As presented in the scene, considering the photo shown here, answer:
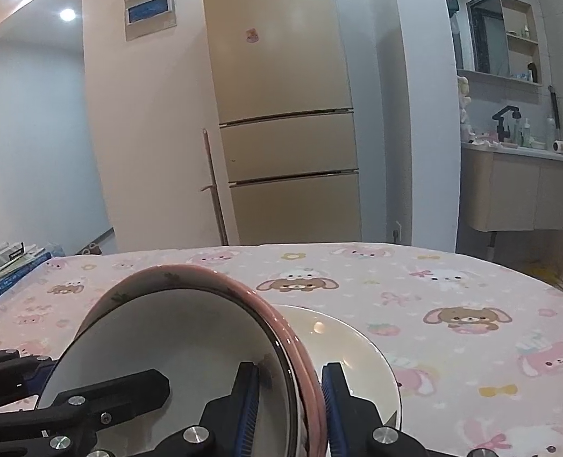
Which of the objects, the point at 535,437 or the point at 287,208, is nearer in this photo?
the point at 535,437

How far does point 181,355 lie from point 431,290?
31.2cm

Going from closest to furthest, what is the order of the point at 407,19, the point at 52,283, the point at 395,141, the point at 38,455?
1. the point at 38,455
2. the point at 52,283
3. the point at 407,19
4. the point at 395,141

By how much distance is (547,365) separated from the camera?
20.1 cm

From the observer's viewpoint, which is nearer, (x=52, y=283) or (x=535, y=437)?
(x=535, y=437)

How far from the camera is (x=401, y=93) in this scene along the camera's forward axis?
4.349 ft

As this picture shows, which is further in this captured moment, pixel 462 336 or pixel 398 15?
pixel 398 15

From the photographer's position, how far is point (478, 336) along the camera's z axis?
0.260 m

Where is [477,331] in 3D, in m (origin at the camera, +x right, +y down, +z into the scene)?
(0.191, 0.092, 0.268)

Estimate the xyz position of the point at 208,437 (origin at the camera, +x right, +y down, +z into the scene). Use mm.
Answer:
(-19, 51, 69)

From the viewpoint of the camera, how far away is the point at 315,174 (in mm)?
1298

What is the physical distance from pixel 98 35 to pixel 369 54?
62.94 inches

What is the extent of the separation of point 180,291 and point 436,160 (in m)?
1.423

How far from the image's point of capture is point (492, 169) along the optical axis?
128.1cm

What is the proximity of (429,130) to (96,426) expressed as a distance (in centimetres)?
146.6

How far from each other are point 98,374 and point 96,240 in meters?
3.839

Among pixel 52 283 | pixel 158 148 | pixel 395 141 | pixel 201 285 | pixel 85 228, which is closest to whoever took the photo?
pixel 201 285

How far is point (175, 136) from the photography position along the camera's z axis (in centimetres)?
173.5

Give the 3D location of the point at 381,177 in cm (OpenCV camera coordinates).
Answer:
(55.9, -30.0, 180.1)

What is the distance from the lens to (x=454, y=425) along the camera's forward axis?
17.3cm

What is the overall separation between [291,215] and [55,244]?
102.45 inches

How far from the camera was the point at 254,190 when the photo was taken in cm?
132.2

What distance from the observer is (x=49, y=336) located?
341 mm
